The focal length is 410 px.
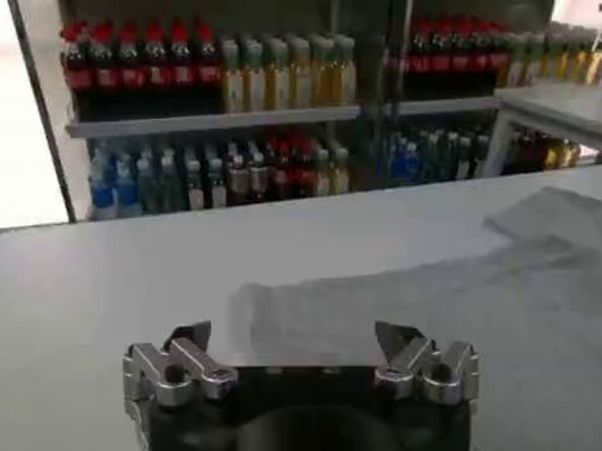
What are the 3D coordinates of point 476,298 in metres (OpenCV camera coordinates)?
(0.164, 0.069, 0.393)

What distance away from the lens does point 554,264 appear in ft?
1.485

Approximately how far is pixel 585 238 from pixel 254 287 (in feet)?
1.308

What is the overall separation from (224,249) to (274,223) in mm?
79

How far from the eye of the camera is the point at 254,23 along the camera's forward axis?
1.423 m

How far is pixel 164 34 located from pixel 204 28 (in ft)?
0.381

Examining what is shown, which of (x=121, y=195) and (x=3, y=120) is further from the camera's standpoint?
(x=3, y=120)

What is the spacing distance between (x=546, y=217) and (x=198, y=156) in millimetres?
1070

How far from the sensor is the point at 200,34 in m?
1.130

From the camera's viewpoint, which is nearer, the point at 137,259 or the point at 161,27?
the point at 137,259

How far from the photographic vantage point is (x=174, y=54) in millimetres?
1107

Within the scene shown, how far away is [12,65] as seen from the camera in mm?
1486

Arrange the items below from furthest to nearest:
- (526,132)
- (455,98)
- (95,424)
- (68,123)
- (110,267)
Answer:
(526,132), (455,98), (68,123), (110,267), (95,424)

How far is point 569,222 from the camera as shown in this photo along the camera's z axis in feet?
1.742

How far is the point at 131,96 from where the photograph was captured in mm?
1121

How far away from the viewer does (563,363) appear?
0.328m

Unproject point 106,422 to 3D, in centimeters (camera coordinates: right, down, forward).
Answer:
(-13.0, 13.1, 25.8)

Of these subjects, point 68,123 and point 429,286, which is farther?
point 68,123

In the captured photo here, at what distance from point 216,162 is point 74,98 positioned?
0.438m

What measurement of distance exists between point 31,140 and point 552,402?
1.936 meters

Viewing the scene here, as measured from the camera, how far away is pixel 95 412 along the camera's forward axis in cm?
26.3

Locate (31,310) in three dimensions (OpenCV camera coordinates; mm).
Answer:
(-243, 77, 344)

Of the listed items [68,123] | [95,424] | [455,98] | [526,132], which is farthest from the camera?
[526,132]
